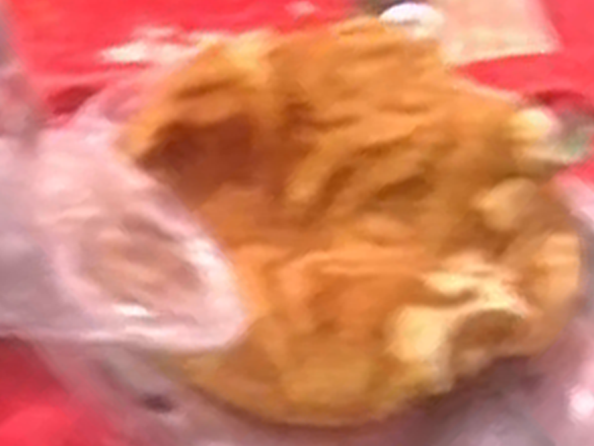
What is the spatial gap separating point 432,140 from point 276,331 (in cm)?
16.9

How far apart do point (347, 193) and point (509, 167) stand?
0.091m

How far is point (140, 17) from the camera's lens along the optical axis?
3.893 feet

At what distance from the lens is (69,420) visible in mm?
760

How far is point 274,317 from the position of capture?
73.3cm

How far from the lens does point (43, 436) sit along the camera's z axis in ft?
2.505

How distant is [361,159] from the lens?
0.836 metres

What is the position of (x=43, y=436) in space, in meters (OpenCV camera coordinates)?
(-0.133, 0.112, 0.763)

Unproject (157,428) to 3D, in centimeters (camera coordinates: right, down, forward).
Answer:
(-7.2, 10.6, 75.3)

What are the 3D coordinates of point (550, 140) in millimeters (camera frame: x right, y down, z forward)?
(142, -46, 824)

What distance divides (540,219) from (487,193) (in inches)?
1.27

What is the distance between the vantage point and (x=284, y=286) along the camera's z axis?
29.63 inches

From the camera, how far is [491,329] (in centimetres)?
72.7

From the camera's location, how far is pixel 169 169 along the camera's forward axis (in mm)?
837

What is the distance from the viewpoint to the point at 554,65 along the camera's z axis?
143.3 centimetres
